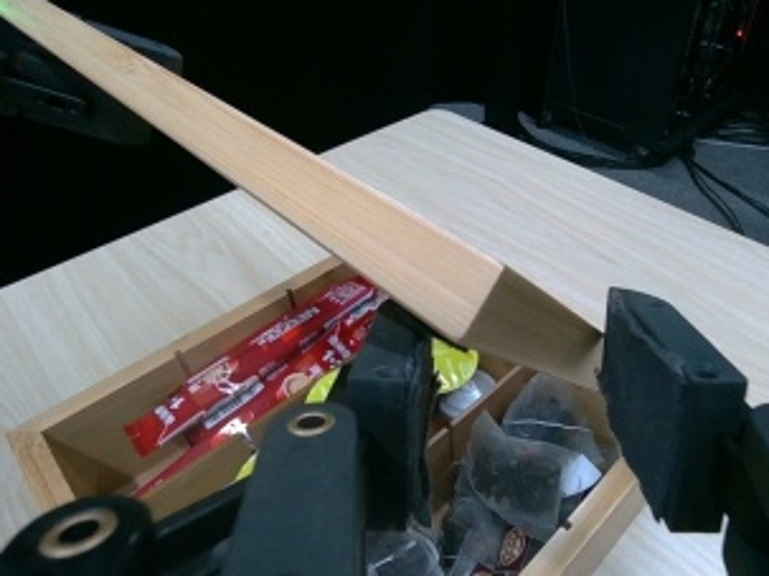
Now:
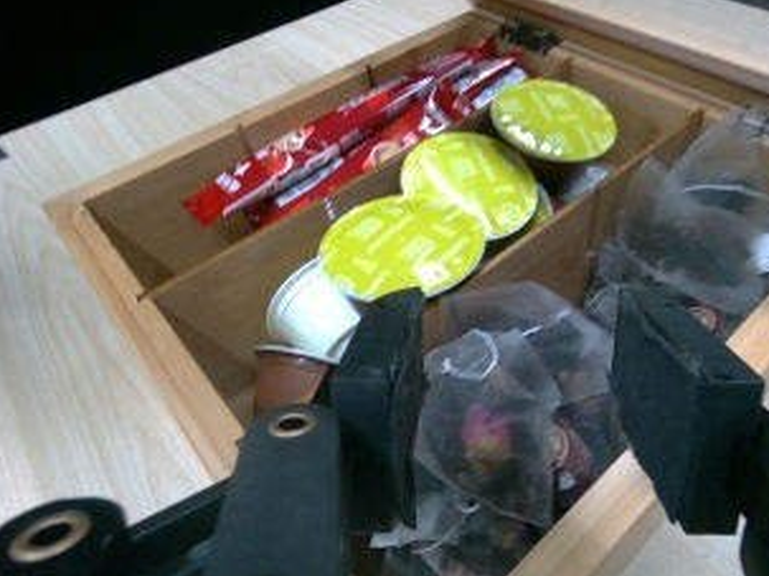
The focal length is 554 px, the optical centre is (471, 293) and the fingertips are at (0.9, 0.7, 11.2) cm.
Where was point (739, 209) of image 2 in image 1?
[558, 440]
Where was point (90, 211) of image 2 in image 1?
[46, 440]
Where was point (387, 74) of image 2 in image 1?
[306, 294]
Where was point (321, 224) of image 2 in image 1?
[239, 451]
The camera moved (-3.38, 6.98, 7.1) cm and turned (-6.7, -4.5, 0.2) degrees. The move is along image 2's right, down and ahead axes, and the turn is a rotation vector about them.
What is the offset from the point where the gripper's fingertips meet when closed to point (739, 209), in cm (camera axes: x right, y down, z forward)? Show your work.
Match in image 1: (558, 440)
Lens distortion: small
Without the rotation = (558, 440) rotated by (6.7, 4.5, -0.2) degrees = (601, 374)
Disparity in y = 374 − 209 = 165 px
Pixels from centre = 374 − 293 = 81 px
Depth = (focal length × move down − pixels from centre × move ahead) ÷ disparity = (554 × 6.98 − 81 × 7.1) ÷ 165 = (3866.92 − 575.1) ÷ 165 = 3291.82 ÷ 165 = 20.0 cm
Right of the camera = (x − centre x) × depth ÷ focal length = (739 − 471) × 20.0 ÷ 554 = 9.7 cm
Down from the camera = (y − centre y) × depth ÷ focal length = (209 − 293) × 20.0 ÷ 554 = -3.0 cm
From the fingertips = (right, down, depth) − fingertips = (9.7, -3.0, 20.0) − (0.9, 0.7, 11.2) = (8.8, -3.7, 8.8) cm
If I closed now, would that point be between the fingertips? no
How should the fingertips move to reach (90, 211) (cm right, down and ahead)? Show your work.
Match in image 1: (46, 440)
Lens distortion: small
Without the rotation = (46, 440) rotated by (6.7, 4.5, -0.2) degrees = (120, 368)
Disparity in y = 368 − 211 = 157 px
Pixels from centre = 368 − 293 = 75 px
Depth = (focal length × move down − pixels from centre × move ahead) ÷ disparity = (554 × 6.98 − 75 × 7.1) ÷ 157 = (3866.92 − 532.5) ÷ 157 = 3334.42 ÷ 157 = 21.2 cm
Right of the camera ≈ -14.7 cm
Down from the camera ≈ -3.2 cm
From the fingertips = (right, down, depth) − fingertips = (-14.7, -3.2, 21.2) − (0.9, 0.7, 11.2) = (-15.6, -3.9, 10.0) cm
If I closed now, would that point be between the fingertips? no
